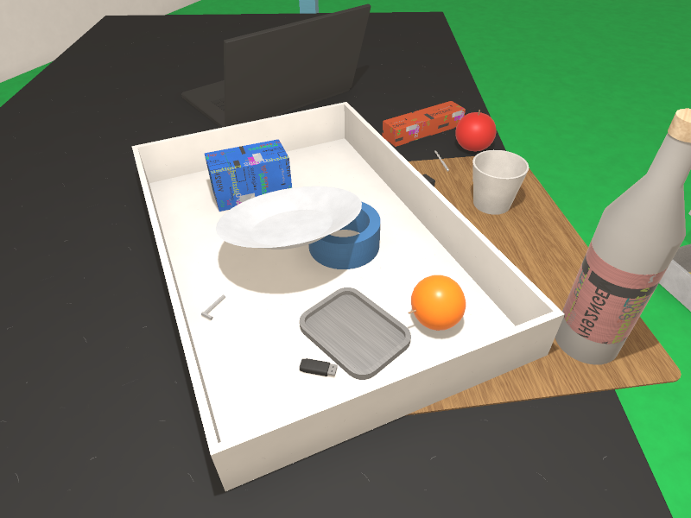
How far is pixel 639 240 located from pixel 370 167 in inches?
20.85

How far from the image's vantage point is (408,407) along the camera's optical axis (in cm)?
54.6

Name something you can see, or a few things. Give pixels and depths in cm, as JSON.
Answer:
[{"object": "bottle", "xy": [629, 254], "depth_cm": 49.2}, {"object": "box", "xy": [422, 123], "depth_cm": 99.6}, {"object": "cup", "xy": [493, 188], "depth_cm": 78.2}]

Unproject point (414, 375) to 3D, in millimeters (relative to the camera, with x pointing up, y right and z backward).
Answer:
(-119, 70, -509)

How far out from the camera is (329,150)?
97.6 cm

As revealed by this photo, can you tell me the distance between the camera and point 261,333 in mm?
640

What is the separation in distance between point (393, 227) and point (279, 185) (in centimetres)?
20.5

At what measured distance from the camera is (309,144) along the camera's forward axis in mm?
987

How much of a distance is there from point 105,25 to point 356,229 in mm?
1293

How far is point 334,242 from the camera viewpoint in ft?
2.289

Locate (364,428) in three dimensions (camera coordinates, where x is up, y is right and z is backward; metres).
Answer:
(-0.181, 0.021, -0.535)

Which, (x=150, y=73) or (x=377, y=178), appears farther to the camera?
(x=150, y=73)

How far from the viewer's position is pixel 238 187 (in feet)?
2.678

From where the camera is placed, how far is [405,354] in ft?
2.012

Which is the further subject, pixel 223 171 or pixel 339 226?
pixel 223 171

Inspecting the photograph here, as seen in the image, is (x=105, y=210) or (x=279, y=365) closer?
(x=279, y=365)

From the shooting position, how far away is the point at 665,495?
3.952 feet

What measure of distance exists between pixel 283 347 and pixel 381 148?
16.14 inches
